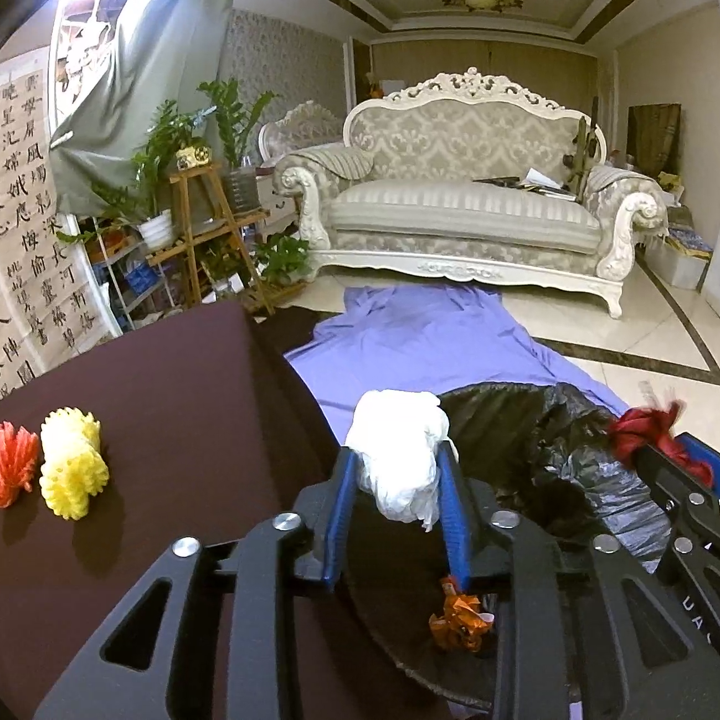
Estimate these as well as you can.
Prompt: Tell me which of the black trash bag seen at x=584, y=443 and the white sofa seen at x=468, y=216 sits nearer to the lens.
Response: the black trash bag

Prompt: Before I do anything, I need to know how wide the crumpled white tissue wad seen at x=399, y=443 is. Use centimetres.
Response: 2.8 cm

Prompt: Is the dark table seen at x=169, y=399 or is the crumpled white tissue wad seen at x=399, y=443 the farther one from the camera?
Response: the dark table

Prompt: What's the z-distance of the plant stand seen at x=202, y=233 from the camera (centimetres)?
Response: 109.6 cm

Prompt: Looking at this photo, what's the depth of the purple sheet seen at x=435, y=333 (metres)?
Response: 1.313 m

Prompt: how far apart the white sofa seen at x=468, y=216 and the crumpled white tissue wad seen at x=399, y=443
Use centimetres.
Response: 140.6 cm

